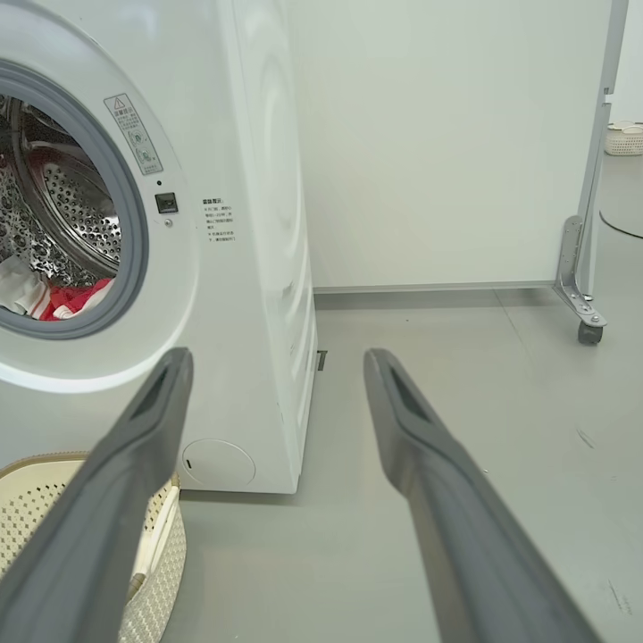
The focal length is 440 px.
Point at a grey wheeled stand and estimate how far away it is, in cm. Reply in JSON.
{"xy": [592, 322], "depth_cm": 84.4}
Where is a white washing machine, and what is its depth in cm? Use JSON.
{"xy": [40, 87], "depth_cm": 40.5}
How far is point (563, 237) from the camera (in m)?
0.916
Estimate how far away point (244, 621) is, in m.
0.497
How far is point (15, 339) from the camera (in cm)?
57.5
